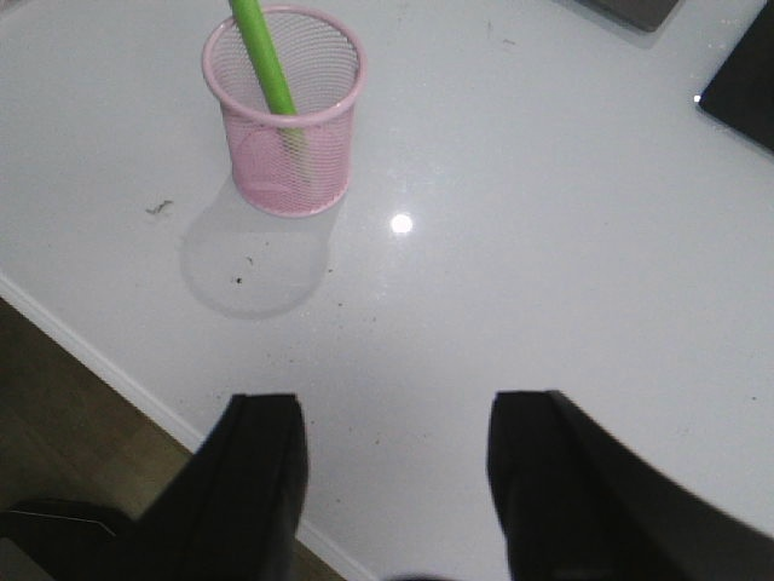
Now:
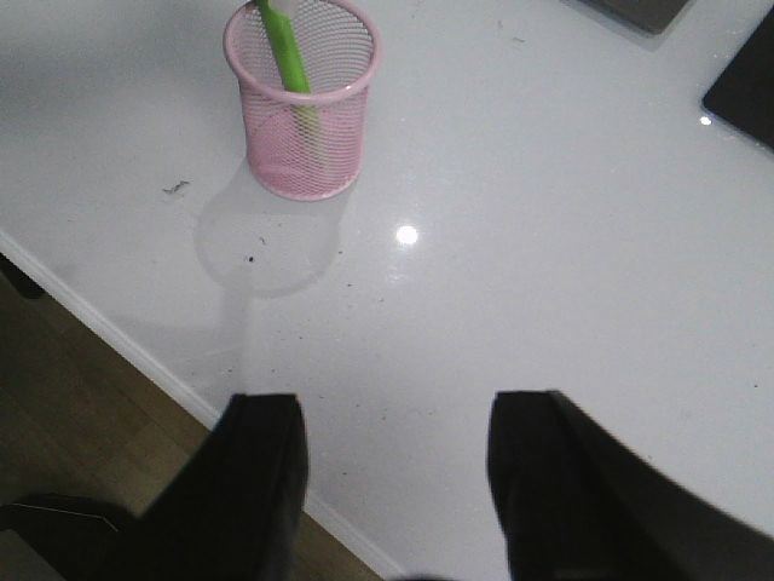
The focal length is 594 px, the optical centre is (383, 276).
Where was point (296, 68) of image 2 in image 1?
[280, 87]
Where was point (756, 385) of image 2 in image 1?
[754, 397]
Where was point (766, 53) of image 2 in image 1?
[761, 49]
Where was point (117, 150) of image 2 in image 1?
[98, 169]
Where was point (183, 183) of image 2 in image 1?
[166, 203]
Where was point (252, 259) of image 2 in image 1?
[239, 280]
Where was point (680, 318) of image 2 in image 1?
[677, 330]
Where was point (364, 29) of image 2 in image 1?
[348, 44]
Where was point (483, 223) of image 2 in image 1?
[475, 235]
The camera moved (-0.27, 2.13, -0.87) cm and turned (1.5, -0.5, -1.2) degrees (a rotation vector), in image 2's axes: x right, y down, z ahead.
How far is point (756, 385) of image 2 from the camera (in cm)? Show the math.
In image 1: (754, 397)
Lens distortion: small
Without the rotation = (754, 397) rotated by (-1.5, 0.5, 1.2) degrees = (761, 422)
Parallax in y = 422 - 385 = 37 px
Pixels from centre = 422 - 276 = 146 px
Depth = (focal length * move down - pixels from centre * move ahead) / parallax = (594 * 2.13 - 146 * (-0.87)) / 37 = (1265.22 - (-127.02)) / 37 = 1392.24 / 37 = 37.6 cm
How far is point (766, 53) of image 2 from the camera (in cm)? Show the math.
In image 1: (761, 49)
Lens distortion: small
Without the rotation = (761, 49) rotated by (-1.5, 0.5, 1.2) degrees = (769, 73)
Parallax in y = 73 - 53 = 20 px
Pixels from centre = 73 - 276 = -203 px
Depth = (focal length * move down - pixels from centre * move ahead) / parallax = (594 * 2.13 - (-203) * (-0.87)) / 20 = (1265.22 - 176.61) / 20 = 1088.61 / 20 = 54.4 cm
